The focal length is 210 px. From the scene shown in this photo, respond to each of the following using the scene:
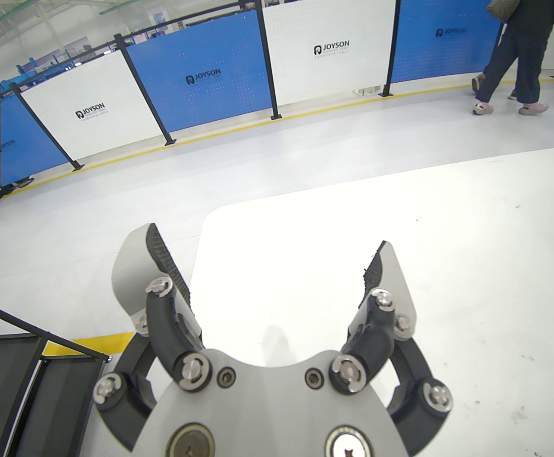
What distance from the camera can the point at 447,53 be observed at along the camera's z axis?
2229mm

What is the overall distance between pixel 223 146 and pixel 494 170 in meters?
2.274

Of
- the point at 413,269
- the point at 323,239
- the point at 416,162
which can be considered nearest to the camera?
the point at 413,269

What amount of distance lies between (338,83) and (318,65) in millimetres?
327

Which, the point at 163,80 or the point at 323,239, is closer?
the point at 323,239

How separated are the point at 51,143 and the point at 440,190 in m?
3.712

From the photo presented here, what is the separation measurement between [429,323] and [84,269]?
185.1 centimetres

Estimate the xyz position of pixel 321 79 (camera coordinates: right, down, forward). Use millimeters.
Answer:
(614, -1819, 2365)

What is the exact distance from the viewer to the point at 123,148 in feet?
8.523

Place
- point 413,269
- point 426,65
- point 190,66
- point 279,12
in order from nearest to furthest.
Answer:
1. point 413,269
2. point 279,12
3. point 190,66
4. point 426,65

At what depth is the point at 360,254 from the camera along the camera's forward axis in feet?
1.024

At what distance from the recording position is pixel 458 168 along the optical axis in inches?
15.71

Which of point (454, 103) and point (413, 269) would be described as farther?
point (454, 103)

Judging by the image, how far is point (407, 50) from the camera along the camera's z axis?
2211 mm

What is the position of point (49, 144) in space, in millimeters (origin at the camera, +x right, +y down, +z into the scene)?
(-2692, -1094, 2324)

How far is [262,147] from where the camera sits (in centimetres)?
209.8

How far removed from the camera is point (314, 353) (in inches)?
9.24

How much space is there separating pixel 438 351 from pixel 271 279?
0.215m

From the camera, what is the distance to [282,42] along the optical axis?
205.8 centimetres

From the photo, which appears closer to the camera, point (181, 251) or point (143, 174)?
point (181, 251)

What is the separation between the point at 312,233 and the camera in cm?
35.6

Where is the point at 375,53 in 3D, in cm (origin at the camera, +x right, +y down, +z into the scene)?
(121.4, -205.8, 222.5)

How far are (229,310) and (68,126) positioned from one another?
3.338m
